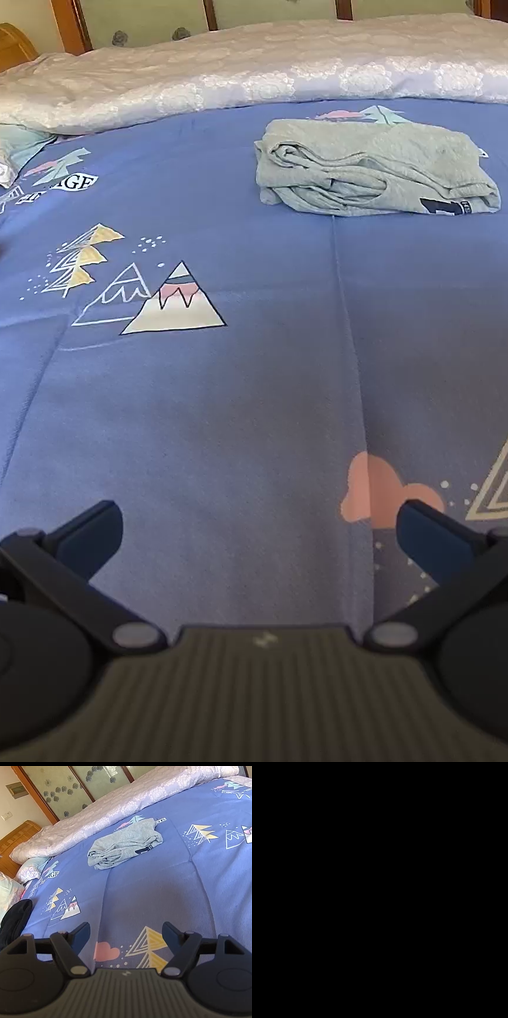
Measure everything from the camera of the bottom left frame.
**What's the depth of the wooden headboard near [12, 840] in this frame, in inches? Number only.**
47.8

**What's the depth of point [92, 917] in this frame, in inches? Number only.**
15.0

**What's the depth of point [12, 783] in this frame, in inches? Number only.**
51.5

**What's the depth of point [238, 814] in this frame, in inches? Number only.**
14.1

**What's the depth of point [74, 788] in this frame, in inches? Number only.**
67.7

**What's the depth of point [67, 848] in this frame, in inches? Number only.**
38.5

